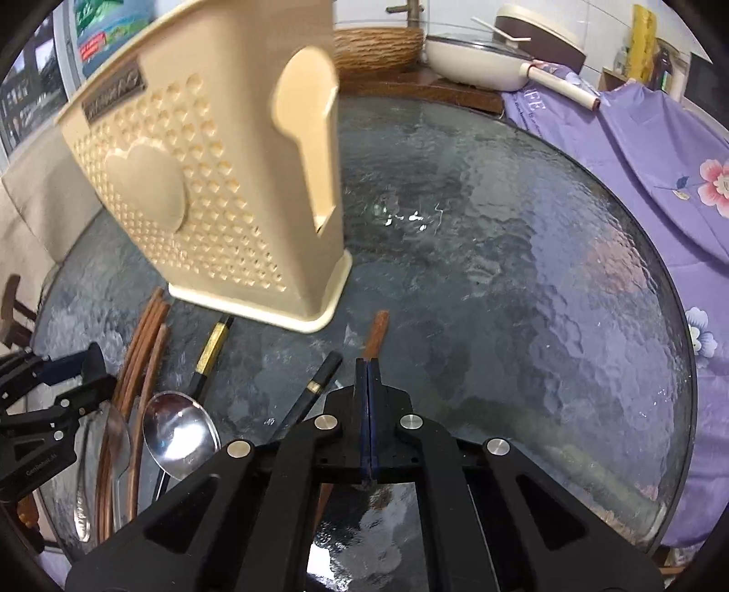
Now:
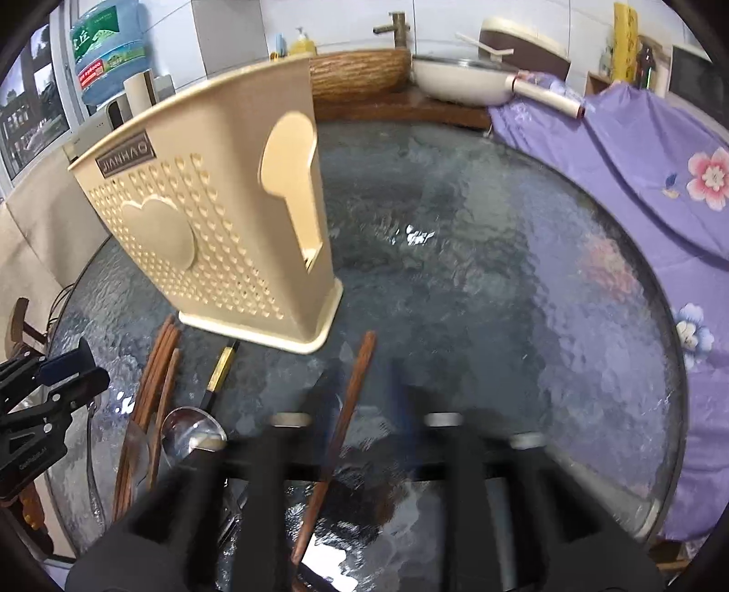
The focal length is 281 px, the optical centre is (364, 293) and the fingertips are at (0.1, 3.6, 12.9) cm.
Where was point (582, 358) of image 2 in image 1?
[585, 353]
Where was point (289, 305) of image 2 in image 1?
[293, 274]
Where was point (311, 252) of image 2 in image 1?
[321, 218]
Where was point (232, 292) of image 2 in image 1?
[227, 259]
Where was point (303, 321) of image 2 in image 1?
[308, 295]
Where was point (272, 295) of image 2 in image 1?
[274, 262]
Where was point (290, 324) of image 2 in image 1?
[292, 297]
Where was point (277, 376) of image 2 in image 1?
[275, 358]
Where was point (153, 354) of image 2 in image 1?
[138, 331]
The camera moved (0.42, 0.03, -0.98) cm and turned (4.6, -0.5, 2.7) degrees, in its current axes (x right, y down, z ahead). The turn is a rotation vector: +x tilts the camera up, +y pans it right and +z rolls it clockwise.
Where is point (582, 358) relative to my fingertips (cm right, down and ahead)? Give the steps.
Match in image 1: (585, 353)
Lens distortion: too large to triangulate
Estimated depth ≈ 15.1 cm
Right of the camera ≈ 15.6 cm
Down from the camera ≈ 4.6 cm
Offset = (right, down, depth) - fingertips = (15.6, 4.6, 15.1) - (0.1, 3.6, 12.9) = (15.5, 1.0, 2.2) cm
Would closing now pinch that exact spot? no
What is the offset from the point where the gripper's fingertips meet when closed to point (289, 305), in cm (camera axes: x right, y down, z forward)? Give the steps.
Match in image 1: (293, 274)
Lens distortion: small
Corrected for the turn = (293, 274) rotated by (-4.6, 0.5, -2.7) degrees = (295, 300)
Parallax in x = 295 - 289 = 6 px, too small to triangulate
Estimated depth ≈ 14.3 cm
Right of the camera = (x - centre x) × depth / focal length = (289 - 364) × 14.3 / 281 = -3.8 cm
Down from the camera = (y - centre y) × depth / focal length = (305 - 293) × 14.3 / 281 = 0.6 cm
Offset = (right, down, depth) - fingertips = (-3.8, 0.6, 14.3) - (0.1, 3.6, 12.9) = (-3.9, -3.0, 1.4) cm
Would closing now pinch that exact spot? no
